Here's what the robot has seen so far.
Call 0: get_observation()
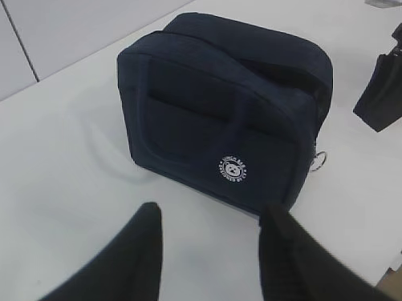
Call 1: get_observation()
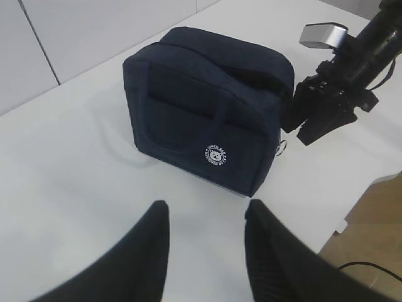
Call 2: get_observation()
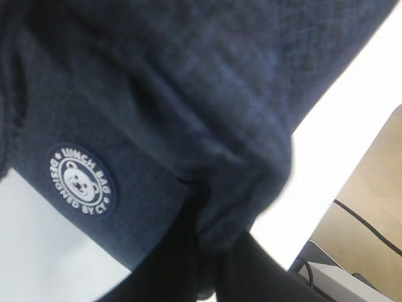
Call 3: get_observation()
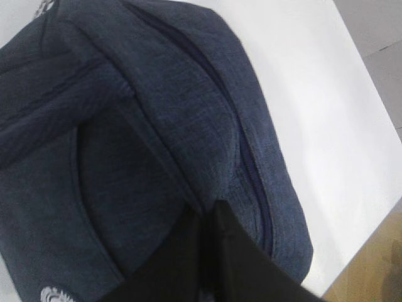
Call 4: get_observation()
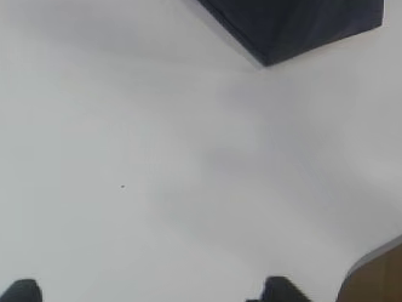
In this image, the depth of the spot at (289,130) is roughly 47.2 cm.
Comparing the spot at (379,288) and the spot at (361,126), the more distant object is the spot at (379,288).
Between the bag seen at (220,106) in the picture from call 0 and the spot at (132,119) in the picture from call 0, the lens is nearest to the bag seen at (220,106) in the picture from call 0.
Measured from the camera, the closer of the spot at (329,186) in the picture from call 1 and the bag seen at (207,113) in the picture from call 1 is the bag seen at (207,113) in the picture from call 1.
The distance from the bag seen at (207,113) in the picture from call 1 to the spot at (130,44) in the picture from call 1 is 42.1 cm.
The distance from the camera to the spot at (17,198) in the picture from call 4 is 42.3 cm.
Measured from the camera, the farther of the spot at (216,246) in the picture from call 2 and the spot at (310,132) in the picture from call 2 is the spot at (310,132) in the picture from call 2.
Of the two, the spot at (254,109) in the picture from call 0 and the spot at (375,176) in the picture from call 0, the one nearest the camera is the spot at (254,109) in the picture from call 0.
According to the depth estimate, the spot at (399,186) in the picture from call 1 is 125.5 cm from the camera.
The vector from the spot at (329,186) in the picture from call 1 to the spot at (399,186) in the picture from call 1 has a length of 96.9 cm.
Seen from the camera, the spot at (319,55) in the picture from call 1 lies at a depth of 70.4 cm.
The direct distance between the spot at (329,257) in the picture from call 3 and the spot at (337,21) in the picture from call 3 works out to 47.4 cm.
